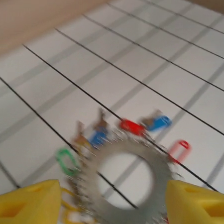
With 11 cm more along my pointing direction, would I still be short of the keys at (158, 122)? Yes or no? Yes
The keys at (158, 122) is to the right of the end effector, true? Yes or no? Yes
